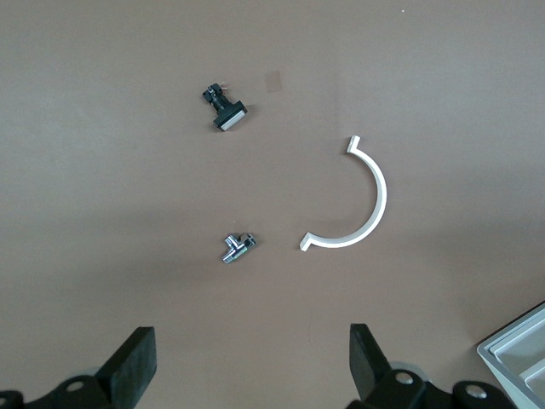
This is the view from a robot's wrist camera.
Measured from the camera, the closer of point (141, 334) and point (229, 100) is point (141, 334).
Straight-line distance, point (180, 82) to point (229, 100): 7.8cm.
The depth at point (483, 175) is 52.1cm.
Point (365, 184) has a depth from the camera of 52.3cm.
The actual distance between point (141, 334) and point (483, 175) is close to 55.5cm.
In the real scene, point (223, 167) and point (25, 121) are separated by 31.1cm, point to point.
